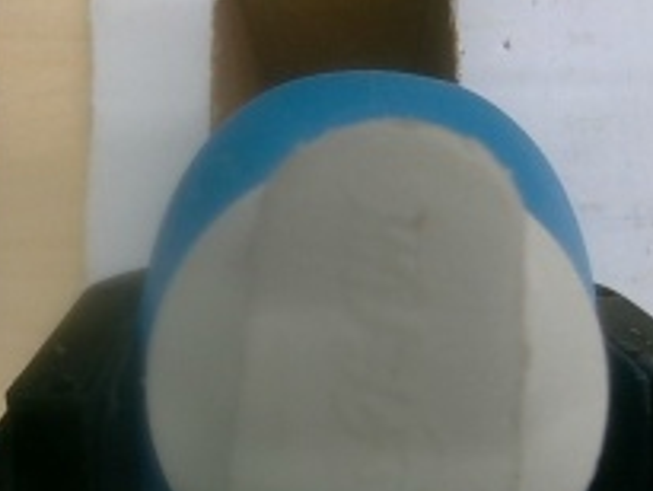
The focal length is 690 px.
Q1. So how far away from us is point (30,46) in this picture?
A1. 0.496m.

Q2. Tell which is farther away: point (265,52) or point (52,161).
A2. Point (52,161).

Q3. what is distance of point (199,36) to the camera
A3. 0.471m.

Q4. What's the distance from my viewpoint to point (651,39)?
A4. 0.443m.

